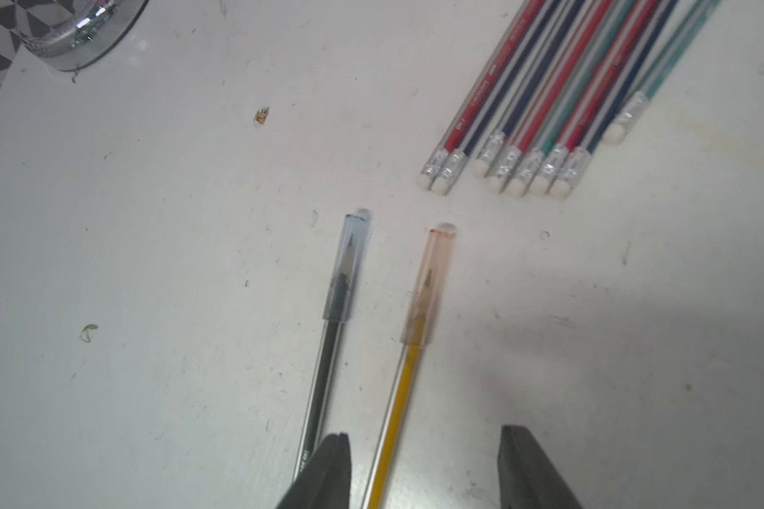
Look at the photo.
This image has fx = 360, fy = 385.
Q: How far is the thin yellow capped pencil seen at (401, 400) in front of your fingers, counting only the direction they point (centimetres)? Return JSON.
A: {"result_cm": 4}
